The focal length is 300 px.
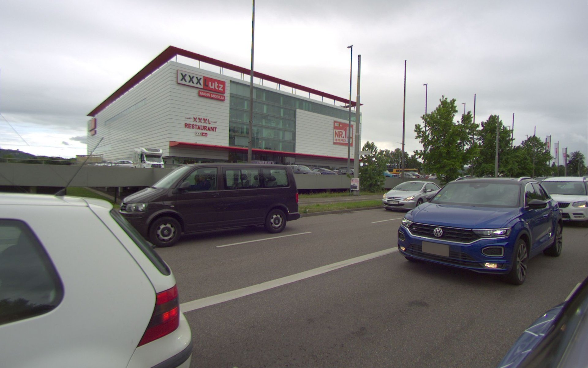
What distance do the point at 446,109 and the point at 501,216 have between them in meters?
34.2

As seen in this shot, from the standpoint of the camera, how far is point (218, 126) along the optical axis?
7860cm

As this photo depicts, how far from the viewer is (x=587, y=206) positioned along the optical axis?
9495 mm

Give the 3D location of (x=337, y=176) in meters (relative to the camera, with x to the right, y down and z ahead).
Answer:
(4.56, -0.40, 29.21)

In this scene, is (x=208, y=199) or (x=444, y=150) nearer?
(x=208, y=199)

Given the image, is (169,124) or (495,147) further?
(169,124)

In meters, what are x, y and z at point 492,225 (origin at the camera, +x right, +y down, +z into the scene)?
(2.84, 0.61, 4.26)

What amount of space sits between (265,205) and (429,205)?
433cm

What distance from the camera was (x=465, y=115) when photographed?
3305cm

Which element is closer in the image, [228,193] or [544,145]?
[228,193]

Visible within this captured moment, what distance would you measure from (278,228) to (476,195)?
5.05 m

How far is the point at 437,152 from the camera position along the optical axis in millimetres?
36147

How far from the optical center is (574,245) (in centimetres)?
675

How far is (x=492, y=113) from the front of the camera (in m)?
45.0

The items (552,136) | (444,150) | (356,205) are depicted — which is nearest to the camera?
(356,205)

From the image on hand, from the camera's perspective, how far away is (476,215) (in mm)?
4546

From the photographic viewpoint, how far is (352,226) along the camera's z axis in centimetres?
971

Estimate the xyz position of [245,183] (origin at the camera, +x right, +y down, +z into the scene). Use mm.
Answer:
(-1252, 86, 8463)

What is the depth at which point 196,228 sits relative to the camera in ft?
24.1

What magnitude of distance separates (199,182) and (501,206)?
7.03m

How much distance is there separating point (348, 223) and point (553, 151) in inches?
3266

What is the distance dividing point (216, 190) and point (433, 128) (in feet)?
110

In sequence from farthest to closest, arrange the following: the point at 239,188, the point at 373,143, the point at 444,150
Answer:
the point at 444,150 > the point at 373,143 > the point at 239,188
